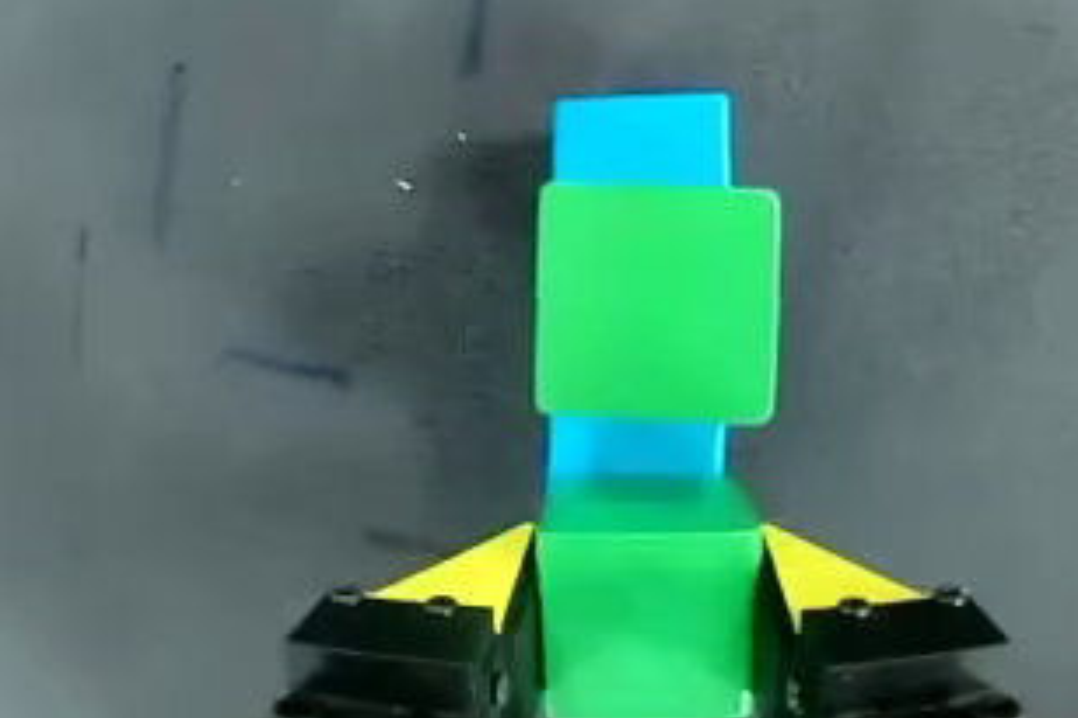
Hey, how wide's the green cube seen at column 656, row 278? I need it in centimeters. In reality, the green cube seen at column 656, row 278 is 3.0 centimeters wide.
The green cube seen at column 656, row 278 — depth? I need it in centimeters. The camera is separated from the green cube seen at column 656, row 278 by 9.0 centimeters.
